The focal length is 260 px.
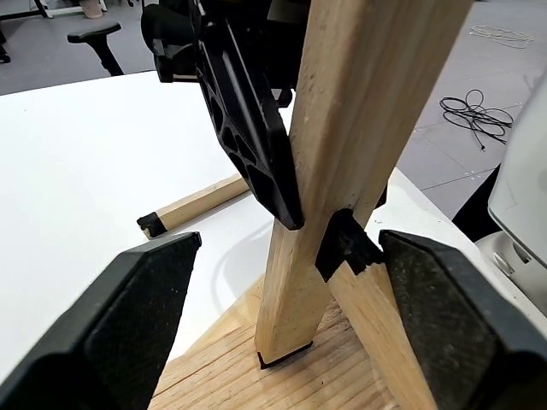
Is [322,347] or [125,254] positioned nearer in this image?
[125,254]

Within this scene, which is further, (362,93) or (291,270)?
(291,270)

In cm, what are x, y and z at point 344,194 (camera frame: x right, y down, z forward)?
(2.4, -1.0, 9.5)

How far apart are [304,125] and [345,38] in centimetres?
2.5

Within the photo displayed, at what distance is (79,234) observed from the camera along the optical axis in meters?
0.25

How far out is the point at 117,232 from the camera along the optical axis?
253 millimetres

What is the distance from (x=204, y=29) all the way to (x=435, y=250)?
0.11 metres

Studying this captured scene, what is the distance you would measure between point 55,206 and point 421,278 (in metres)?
0.34

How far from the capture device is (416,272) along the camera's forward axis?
72 mm

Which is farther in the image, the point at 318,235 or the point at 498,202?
the point at 498,202

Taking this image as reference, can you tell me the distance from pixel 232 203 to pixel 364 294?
21.8cm

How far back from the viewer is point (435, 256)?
0.07 m

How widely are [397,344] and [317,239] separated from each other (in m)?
0.04

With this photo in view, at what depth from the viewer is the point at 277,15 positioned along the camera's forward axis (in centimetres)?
10.5

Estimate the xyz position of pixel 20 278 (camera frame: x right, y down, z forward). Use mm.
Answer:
(-222, 49, 218)

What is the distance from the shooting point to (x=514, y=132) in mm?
233

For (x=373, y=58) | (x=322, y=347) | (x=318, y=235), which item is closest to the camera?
(x=373, y=58)

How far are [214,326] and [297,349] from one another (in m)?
0.07

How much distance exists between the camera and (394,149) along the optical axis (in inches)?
3.53

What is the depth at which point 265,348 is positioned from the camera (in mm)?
167

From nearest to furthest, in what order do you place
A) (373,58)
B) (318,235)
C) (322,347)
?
(373,58), (318,235), (322,347)

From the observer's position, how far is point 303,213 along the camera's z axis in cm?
9.4

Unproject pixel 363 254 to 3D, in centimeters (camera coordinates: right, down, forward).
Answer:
(2.9, 1.1, 9.0)
